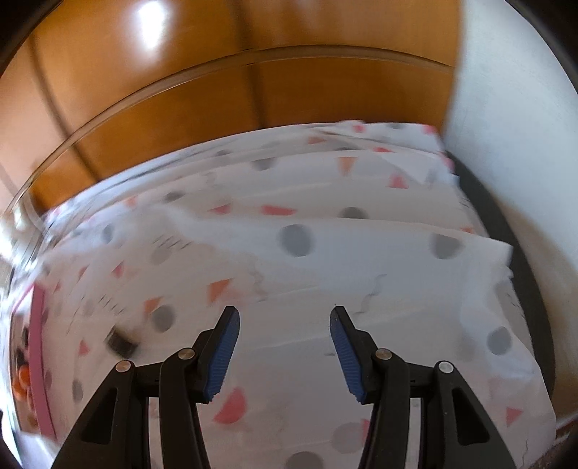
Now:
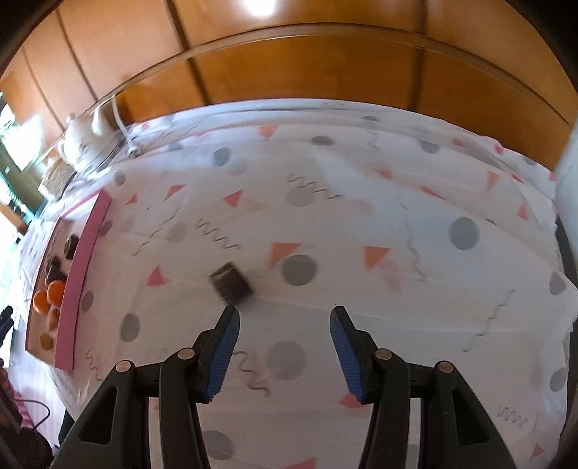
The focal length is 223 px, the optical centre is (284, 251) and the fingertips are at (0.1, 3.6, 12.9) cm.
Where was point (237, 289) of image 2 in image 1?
[124, 346]
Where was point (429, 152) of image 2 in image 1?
[264, 169]
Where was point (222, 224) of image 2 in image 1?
[114, 294]
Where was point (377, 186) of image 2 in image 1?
[211, 226]
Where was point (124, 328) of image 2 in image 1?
[74, 392]
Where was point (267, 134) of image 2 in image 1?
[133, 204]
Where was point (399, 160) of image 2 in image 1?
[240, 188]
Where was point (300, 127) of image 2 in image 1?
[154, 190]
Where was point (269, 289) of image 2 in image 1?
[147, 339]
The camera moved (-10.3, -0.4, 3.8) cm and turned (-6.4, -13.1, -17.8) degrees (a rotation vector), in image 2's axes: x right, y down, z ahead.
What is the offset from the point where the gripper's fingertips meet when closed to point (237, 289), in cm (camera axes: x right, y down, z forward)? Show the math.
Same point in image 1: (124, 346)
Lens distortion: too large to triangulate
Estimated depth ~ 17.0 cm
Right of the camera = (x - centre x) * depth / focal length = (237 - 284) * 17.0 / 223 = -3.6 cm
Down from the camera = (y - centre y) * depth / focal length = (289 - 251) * 17.0 / 223 = 2.9 cm
Offset = (right, down, depth) - fingertips = (-3.6, 2.9, 17.0) - (0.1, 3.6, 12.9) = (-3.7, -0.7, 4.1) cm
Would the fingertips close on that exact spot? no
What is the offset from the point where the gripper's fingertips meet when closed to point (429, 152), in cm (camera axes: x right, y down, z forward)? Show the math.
Same point in image 1: (264, 169)
Lens distortion: too large to triangulate
Estimated depth ~ 20.5 cm
Right of the camera ~ 17.4 cm
Down from the camera ~ -11.9 cm
Offset = (right, down, depth) - fingertips = (17.4, -11.9, 20.5) - (0.1, 3.6, 12.9) = (17.3, -15.5, 7.6) cm
Would the fingertips close on that exact spot? no
